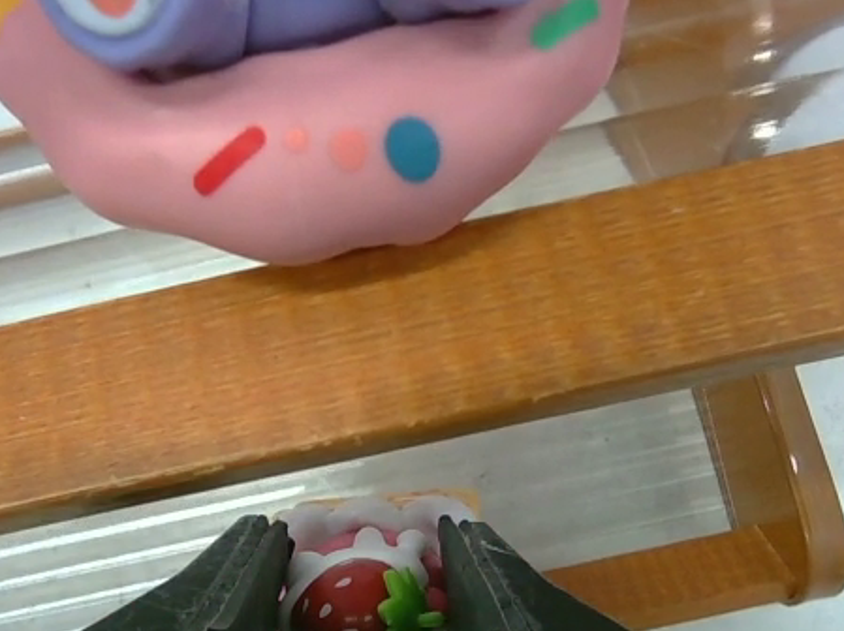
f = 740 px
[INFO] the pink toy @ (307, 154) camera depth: 0.058 metres
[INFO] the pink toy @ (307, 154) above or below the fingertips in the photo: above
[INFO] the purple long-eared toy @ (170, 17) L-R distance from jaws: left by 0.011 metres
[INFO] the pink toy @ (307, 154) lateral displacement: left by 0.002 metres
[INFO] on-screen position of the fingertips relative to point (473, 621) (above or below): above
